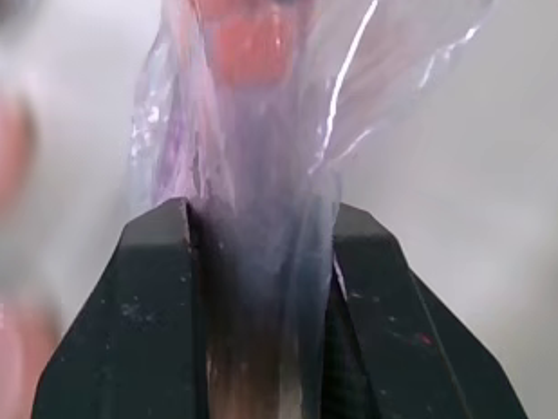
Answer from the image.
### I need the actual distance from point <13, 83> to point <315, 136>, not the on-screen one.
282 millimetres

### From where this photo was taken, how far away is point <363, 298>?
70 millimetres

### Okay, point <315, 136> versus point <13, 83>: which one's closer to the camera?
Point <315, 136>

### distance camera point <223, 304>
78 millimetres

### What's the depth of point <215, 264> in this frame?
78 millimetres

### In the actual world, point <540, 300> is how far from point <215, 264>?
106 millimetres

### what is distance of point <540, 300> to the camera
163 millimetres

